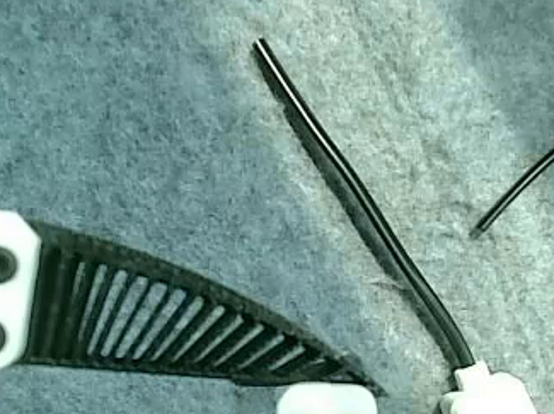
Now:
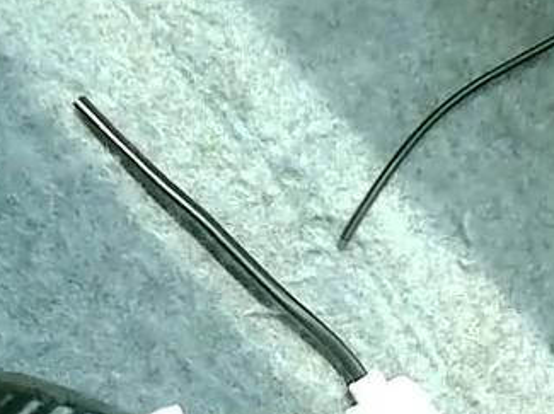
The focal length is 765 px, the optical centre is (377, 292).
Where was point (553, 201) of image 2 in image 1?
out of view
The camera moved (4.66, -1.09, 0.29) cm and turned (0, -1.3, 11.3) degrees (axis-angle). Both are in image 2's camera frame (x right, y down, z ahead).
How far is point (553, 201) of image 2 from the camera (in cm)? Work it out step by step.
In image 1: out of view, so can't triangulate
Estimated depth ≈ 27.4 cm
